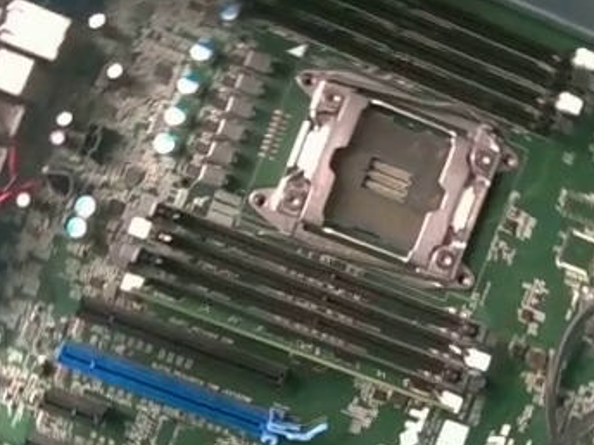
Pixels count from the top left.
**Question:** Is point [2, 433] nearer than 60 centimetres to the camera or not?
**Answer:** Yes

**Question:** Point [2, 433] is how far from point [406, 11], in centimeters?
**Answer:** 24.9 centimetres

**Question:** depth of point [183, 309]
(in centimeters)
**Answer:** 26.3 centimetres

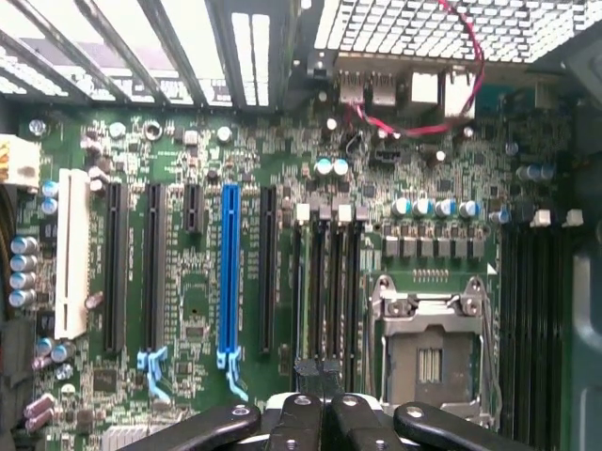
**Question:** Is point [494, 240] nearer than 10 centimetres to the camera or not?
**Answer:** No

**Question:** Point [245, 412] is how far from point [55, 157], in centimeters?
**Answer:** 18.5 centimetres

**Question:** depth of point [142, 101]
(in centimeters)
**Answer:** 20.0 centimetres

